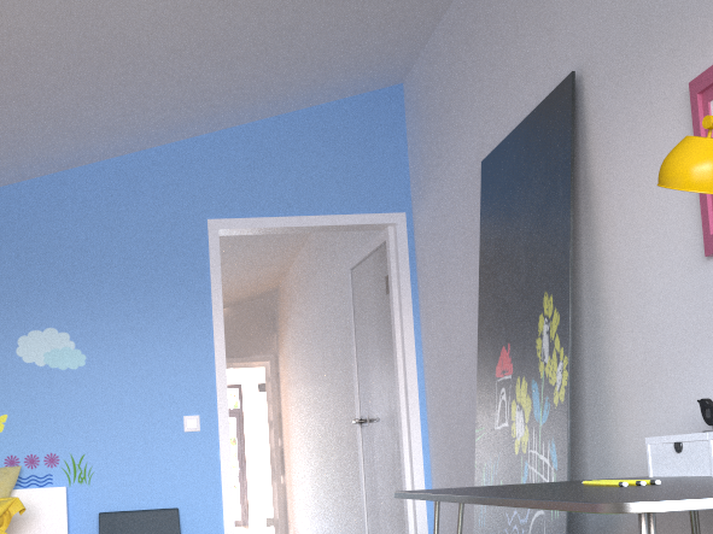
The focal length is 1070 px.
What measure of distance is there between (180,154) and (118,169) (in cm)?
32

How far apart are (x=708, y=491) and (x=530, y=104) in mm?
2556

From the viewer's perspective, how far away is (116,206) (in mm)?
5410

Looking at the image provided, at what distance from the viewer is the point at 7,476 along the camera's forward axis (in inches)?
192

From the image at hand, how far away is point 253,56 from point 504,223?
4.66ft

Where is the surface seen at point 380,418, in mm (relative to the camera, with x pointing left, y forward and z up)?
(-135, 5935, -845)

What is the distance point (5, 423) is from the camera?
5098 mm

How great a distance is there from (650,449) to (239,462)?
9475 mm

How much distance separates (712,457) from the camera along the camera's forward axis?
2.32m

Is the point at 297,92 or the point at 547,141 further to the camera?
the point at 297,92

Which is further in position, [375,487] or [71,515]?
[375,487]

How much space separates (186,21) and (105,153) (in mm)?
1404

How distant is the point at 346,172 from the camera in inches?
223

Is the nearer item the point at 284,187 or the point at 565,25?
the point at 565,25

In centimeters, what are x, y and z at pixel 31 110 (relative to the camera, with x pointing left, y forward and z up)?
(137, 449, 66)

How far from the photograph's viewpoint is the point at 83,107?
4660 mm

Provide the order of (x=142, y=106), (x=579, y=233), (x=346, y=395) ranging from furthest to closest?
(x=346, y=395), (x=142, y=106), (x=579, y=233)

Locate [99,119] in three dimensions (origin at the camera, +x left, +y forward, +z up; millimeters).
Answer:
(1169, 4864, 669)

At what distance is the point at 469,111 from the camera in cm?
467

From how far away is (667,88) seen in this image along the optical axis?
2.95 m

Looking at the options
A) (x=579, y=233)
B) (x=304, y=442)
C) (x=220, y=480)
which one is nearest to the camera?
(x=579, y=233)

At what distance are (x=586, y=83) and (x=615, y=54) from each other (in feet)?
0.70

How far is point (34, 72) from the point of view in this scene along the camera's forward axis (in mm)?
4134
